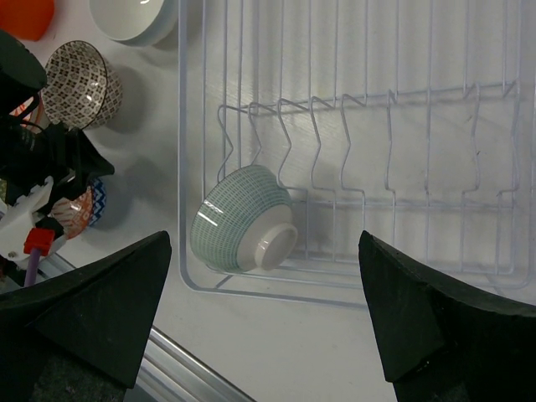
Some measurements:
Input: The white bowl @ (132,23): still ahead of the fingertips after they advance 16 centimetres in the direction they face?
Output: Yes
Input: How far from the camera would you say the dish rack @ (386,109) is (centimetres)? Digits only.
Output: 35
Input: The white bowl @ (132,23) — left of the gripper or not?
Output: Yes
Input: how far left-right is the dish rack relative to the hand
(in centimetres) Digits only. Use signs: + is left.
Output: -12
